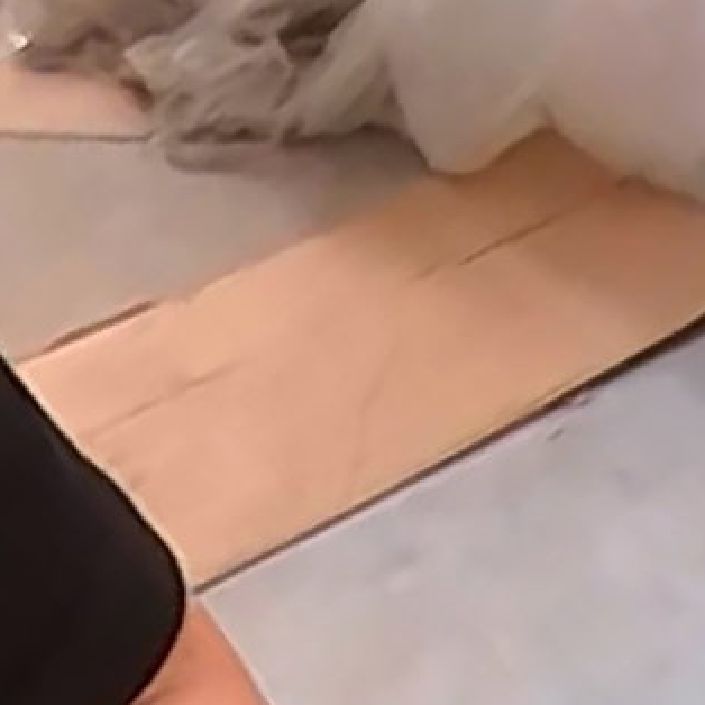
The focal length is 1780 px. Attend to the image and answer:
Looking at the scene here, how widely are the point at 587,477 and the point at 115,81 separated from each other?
68.3cm

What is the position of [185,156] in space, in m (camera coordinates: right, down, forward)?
(-0.150, -0.176, 1.596)

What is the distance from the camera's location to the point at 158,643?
1.110ft

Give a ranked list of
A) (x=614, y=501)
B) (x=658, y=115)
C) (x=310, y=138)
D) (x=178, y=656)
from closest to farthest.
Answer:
(x=178, y=656)
(x=614, y=501)
(x=658, y=115)
(x=310, y=138)

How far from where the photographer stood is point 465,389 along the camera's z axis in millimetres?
1296

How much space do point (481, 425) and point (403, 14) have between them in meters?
0.365

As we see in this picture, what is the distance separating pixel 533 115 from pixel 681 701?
23.63 inches

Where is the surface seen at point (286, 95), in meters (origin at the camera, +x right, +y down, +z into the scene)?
(-0.058, -0.226, 1.574)

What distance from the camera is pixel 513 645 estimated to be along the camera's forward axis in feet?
3.587

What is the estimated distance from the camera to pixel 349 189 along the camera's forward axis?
1505mm

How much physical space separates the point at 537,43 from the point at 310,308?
276 millimetres

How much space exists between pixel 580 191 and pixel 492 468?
0.318 meters

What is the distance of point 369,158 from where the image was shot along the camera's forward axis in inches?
59.77

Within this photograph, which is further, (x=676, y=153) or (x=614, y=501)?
(x=676, y=153)

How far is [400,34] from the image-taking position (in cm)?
145.8

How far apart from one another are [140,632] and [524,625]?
0.793m

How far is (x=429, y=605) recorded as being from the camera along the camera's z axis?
106.8cm

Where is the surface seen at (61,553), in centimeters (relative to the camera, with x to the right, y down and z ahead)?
(-5.3, 3.7, 32.7)

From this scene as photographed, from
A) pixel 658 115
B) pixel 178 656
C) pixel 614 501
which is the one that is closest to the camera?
pixel 178 656

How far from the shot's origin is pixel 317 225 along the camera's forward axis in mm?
1490

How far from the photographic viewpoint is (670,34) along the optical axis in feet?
4.265

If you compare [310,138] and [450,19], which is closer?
[450,19]

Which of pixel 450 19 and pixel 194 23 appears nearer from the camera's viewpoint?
pixel 450 19
